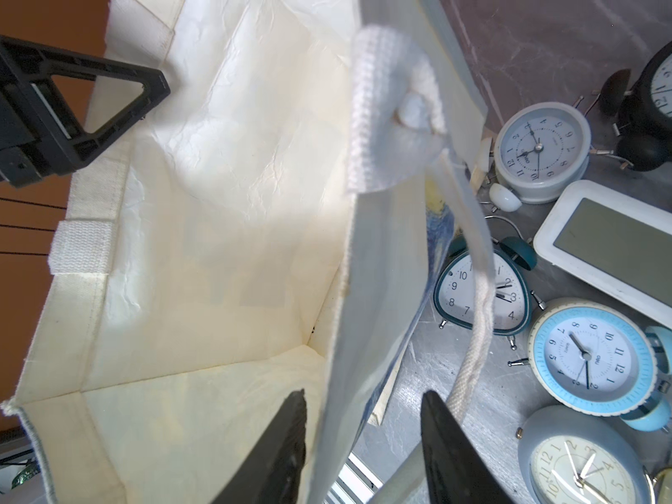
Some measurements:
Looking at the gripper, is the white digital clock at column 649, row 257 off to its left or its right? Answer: right
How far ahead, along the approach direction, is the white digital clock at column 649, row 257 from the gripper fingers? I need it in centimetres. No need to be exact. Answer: 13
